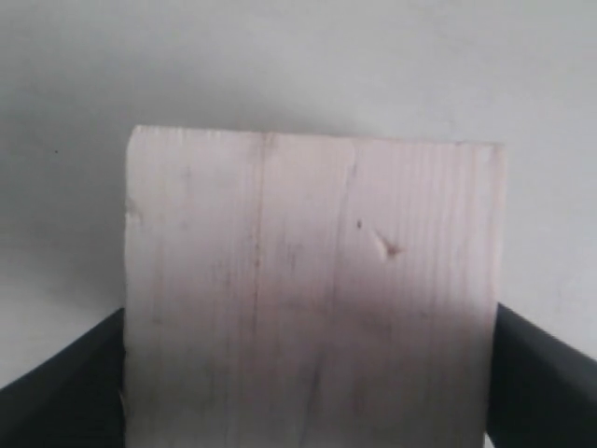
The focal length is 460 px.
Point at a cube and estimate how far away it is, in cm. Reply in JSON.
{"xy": [312, 290], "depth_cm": 9.5}
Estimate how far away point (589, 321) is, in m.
0.17
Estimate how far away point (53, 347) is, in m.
0.09
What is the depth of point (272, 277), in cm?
9.5
